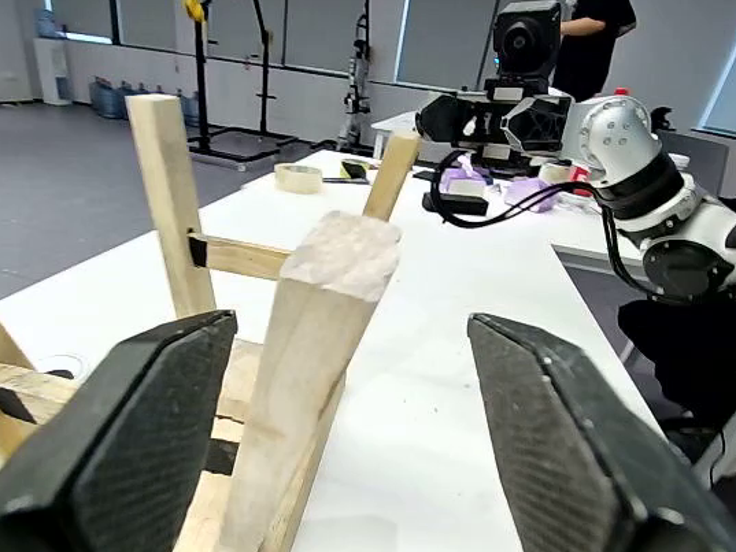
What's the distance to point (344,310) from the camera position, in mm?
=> 109 millimeters
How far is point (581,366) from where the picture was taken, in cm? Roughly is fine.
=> 7 centimeters
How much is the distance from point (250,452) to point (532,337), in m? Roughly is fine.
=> 0.12 meters
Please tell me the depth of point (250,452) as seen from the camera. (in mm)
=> 147 millimeters
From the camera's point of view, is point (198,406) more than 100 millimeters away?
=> No
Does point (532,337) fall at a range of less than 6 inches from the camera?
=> Yes
